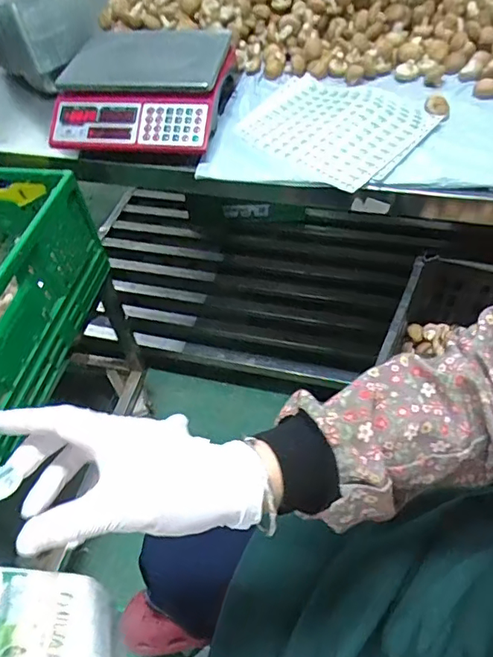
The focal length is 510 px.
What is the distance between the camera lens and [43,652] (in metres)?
0.283

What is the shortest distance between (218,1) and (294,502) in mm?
1127

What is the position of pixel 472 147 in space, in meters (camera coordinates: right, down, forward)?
(0.403, -0.323, 0.915)

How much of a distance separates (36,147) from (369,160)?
29.93 inches

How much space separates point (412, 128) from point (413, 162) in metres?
0.062

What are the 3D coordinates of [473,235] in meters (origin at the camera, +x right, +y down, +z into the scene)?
(0.386, -0.159, 0.873)

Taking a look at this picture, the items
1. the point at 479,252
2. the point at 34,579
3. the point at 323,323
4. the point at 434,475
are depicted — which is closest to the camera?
the point at 34,579

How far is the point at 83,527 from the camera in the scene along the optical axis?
28.2 centimetres

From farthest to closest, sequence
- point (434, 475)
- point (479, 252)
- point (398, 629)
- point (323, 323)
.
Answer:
1. point (323, 323)
2. point (479, 252)
3. point (398, 629)
4. point (434, 475)

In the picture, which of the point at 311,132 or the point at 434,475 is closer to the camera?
the point at 434,475

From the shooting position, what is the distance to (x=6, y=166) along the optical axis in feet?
3.183

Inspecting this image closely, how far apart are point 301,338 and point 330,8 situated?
799 millimetres

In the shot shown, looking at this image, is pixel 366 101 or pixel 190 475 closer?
pixel 190 475

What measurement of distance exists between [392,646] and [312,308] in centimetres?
114.4

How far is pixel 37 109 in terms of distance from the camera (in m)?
1.136

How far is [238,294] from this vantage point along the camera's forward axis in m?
1.565

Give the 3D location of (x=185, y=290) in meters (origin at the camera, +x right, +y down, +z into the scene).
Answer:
(-0.191, -0.119, 1.597)

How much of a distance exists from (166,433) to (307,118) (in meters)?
0.782

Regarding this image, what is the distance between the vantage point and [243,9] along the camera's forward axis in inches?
42.27

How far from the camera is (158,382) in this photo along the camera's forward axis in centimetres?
149.1

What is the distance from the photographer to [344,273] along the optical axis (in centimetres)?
159.0

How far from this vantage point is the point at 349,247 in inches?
66.95

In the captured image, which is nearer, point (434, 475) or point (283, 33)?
point (434, 475)
